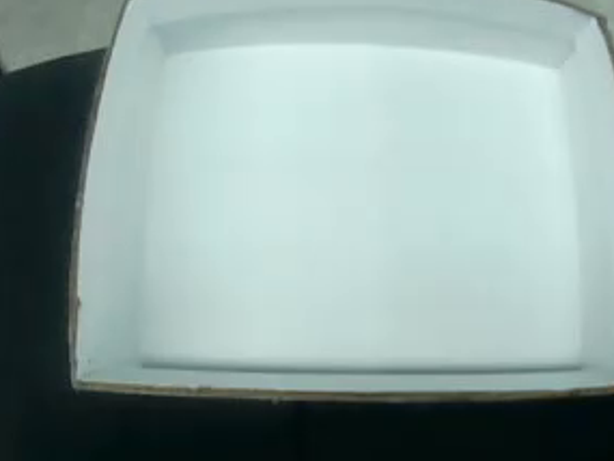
**I need to know: is the point at (42, 20) over 110 centimeters from the camera? Return JSON.**
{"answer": true}

**I need to know: is the point at (528, 322) over 50 centimeters from the camera? Return JSON.**
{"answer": false}

**I need to know: is the point at (22, 298) over 90 centimeters from the camera? Return JSON.**
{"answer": false}

